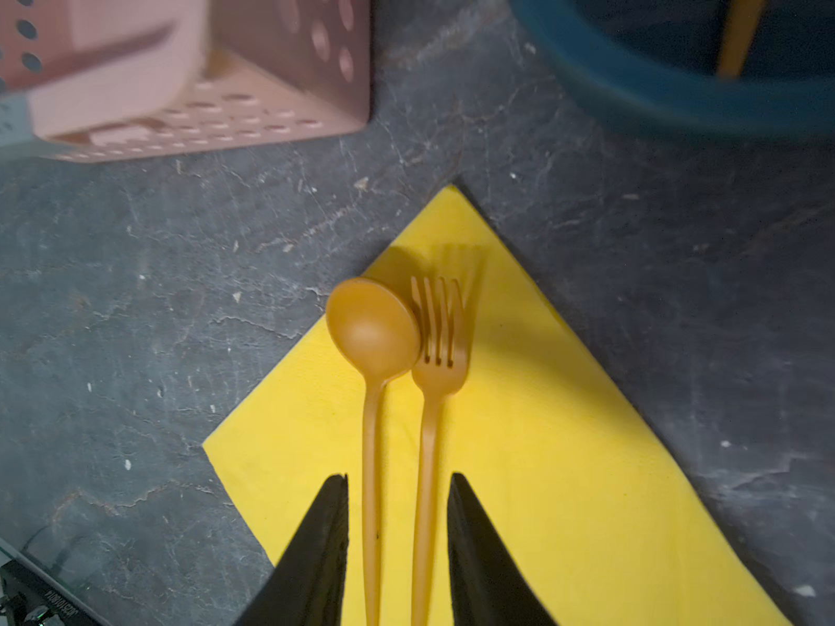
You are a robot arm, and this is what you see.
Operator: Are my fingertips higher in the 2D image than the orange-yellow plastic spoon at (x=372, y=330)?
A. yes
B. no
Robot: B
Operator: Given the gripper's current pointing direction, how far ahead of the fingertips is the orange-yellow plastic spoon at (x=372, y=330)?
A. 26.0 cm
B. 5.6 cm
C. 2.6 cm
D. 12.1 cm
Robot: B
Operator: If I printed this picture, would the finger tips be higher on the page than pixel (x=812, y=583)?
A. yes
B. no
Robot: A
